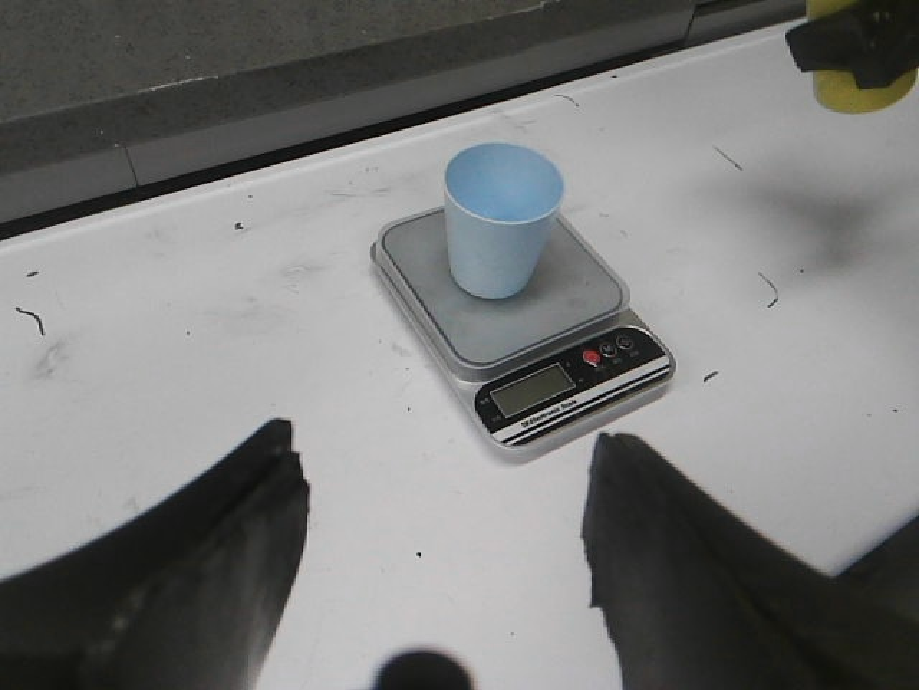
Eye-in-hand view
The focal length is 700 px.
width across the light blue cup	6.5 cm
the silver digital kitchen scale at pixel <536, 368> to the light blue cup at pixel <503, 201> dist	11.4 cm
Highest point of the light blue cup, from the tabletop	12.1 cm
